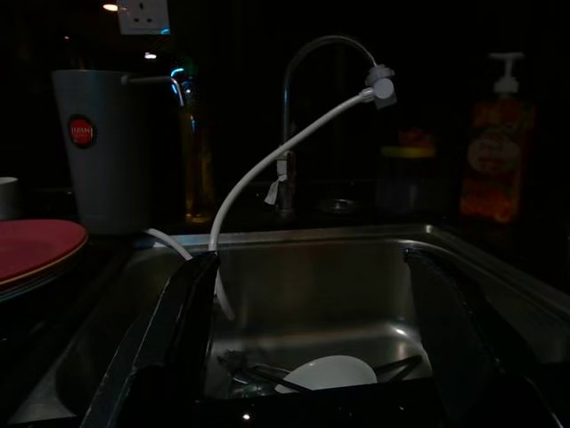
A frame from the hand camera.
Prompt: which one is more distant the spot at pixel <306, 280> or the spot at pixel <488, 285>
Response: The spot at pixel <306, 280> is more distant.

Prompt: which one is more distant the spot at pixel <52, 244> or the spot at pixel <281, 352>
Response: The spot at pixel <281, 352> is more distant.

Prompt: How far do you reckon the spot at pixel <281, 352> is from the spot at pixel <442, 212>? Round it.
Response: Approximately 0.40 metres.

Prompt: Need depth of the spot at pixel <481, 175> from the camera. Round it.
Response: Somewhere near 0.62 metres.

Prompt: Give me the depth of the spot at pixel <442, 212>. Round it.
Response: I'd estimate 0.70 metres.

Prompt: Less than 0.3 metres from the camera: is that where the spot at pixel <389, 306> is?
Response: no

